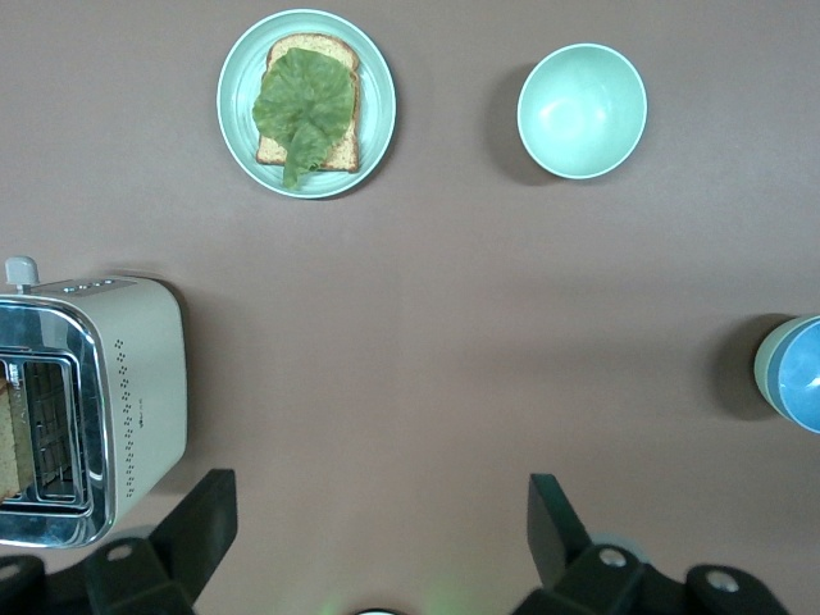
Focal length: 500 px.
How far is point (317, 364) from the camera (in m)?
0.63
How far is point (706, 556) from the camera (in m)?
0.67
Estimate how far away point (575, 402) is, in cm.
63.3
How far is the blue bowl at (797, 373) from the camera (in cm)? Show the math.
Actual size ≈ 11.2 cm
Edges: (786, 322), (786, 418)
Apparent size = 418 − 322 = 96 px
Distance from the camera = focal length × actual size ÷ apparent size = 500 × 11.2 ÷ 96 = 58.3 cm
